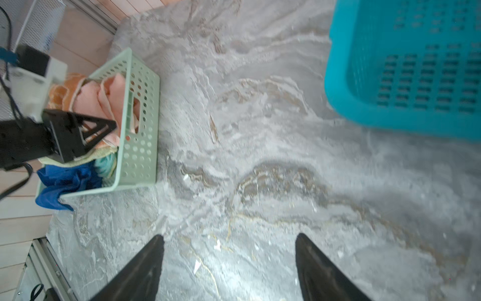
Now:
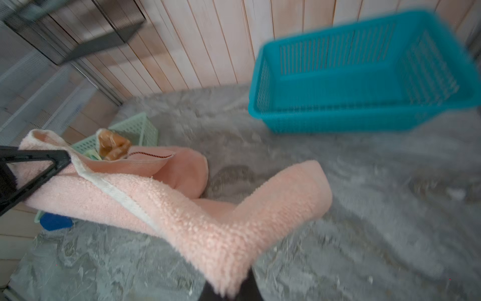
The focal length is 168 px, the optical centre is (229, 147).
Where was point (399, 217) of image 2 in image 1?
out of view
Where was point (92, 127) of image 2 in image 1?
[84, 66]
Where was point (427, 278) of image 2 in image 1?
out of view
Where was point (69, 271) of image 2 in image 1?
[84, 251]
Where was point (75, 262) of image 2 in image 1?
[88, 244]
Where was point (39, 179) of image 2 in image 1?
moved
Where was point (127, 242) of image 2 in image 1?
[132, 241]
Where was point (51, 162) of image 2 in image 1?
moved
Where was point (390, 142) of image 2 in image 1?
out of view
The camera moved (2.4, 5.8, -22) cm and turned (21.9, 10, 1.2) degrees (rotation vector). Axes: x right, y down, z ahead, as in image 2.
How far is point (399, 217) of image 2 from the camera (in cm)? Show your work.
Same point in image 1: out of view, so can't triangulate
Depth by eye ≈ 28.0 cm
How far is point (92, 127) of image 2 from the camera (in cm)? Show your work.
Same point in image 1: (84, 66)
Lens distortion: small, but non-square pixels can throw off triangulation
Depth by eye ≈ 76.1 cm
